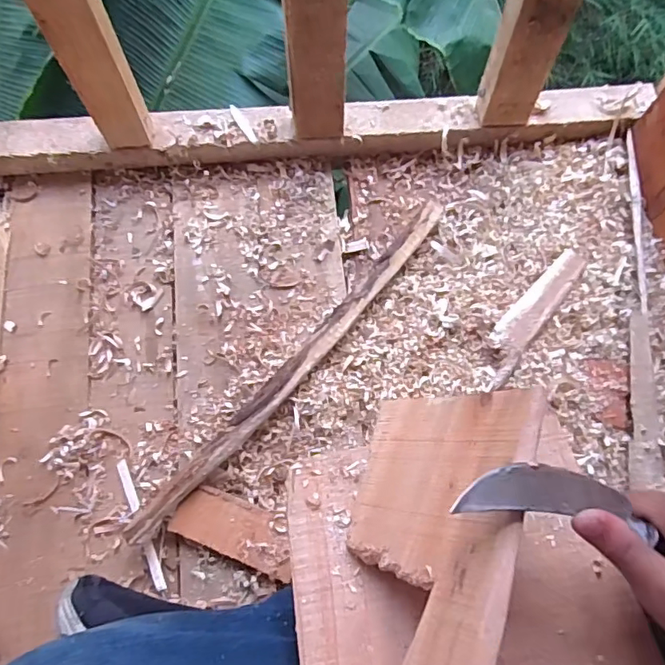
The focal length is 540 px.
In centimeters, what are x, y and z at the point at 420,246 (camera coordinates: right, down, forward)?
(9.3, -9.1, 57.3)

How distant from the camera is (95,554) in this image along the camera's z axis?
18.93 inches

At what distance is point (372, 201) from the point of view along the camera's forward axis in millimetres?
598

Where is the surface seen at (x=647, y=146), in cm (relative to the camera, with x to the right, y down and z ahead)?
(33.2, -19.6, 57.0)

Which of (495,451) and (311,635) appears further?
(311,635)

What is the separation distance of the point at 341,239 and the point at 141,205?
0.721 ft

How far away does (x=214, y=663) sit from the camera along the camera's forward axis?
0.305m

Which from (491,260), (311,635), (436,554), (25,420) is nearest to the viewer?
(436,554)

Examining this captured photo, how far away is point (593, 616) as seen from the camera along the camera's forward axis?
0.316m

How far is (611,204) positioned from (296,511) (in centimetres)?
47.4

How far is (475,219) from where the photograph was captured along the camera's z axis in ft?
1.920

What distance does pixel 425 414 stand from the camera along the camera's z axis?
340mm

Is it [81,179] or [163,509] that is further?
[81,179]

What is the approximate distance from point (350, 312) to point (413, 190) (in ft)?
0.559

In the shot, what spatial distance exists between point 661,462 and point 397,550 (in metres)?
0.318

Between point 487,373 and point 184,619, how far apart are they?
341 mm

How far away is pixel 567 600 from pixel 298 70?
1.521 ft

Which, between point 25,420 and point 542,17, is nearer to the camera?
point 542,17

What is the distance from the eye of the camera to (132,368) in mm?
534

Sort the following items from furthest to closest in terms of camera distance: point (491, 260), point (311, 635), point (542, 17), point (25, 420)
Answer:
1. point (491, 260)
2. point (25, 420)
3. point (542, 17)
4. point (311, 635)

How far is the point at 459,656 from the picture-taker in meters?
0.245

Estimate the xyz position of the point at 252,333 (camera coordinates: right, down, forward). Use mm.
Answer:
(-81, 1, 547)

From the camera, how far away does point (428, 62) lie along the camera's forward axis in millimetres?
2118
